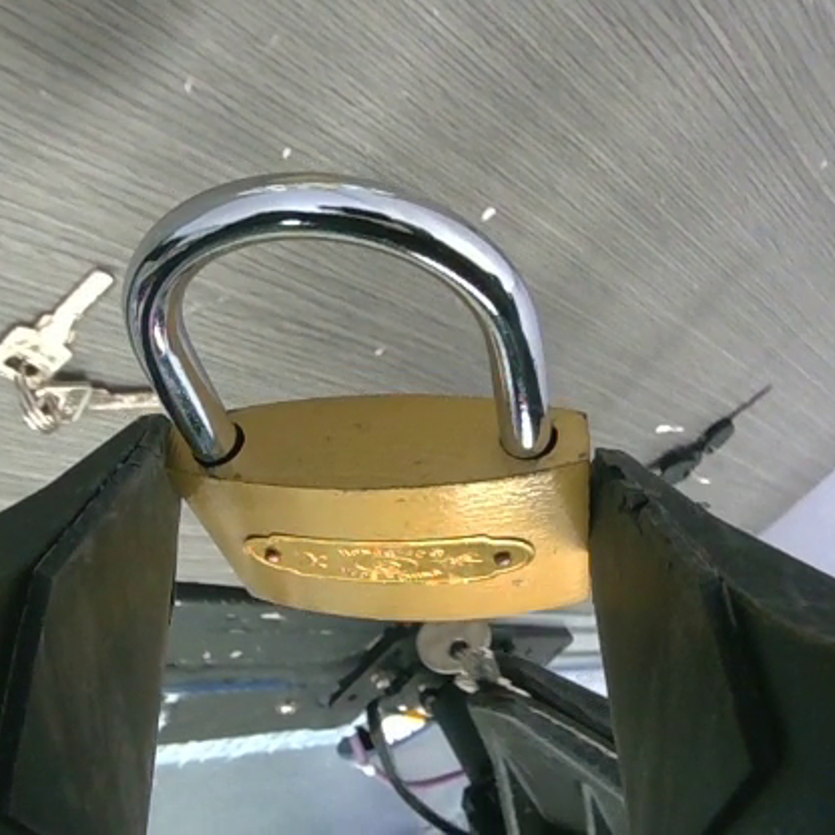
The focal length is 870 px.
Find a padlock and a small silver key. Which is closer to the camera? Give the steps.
Padlock: pixel (388, 508), depth ≈ 13.4 cm
Small silver key: pixel (29, 354), depth ≈ 23.5 cm
Depths: 13.4 < 23.5
Closer to the camera: padlock
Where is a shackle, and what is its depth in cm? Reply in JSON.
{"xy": [263, 207], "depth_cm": 11.1}
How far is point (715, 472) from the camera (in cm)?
55.5
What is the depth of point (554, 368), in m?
0.376
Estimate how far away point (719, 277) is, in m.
0.391
